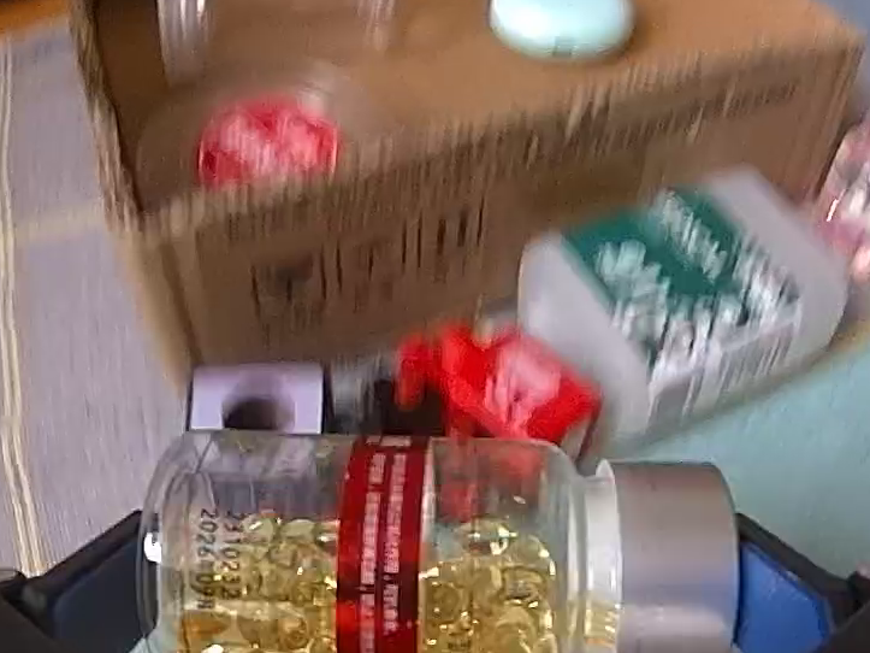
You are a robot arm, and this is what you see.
Input: In this image, is the white bottle at [694, 298] narrower than 20 centimetres?
Output: Yes
Input: Along the viewing direction, how far away is the white bottle at [694, 298]? Report lengths in centimeters. Digits only.
Output: 25.0
Input: Estimate the camera's range to the cardboard box. Report lengths in centimeters. Digits only.
Output: 26.2
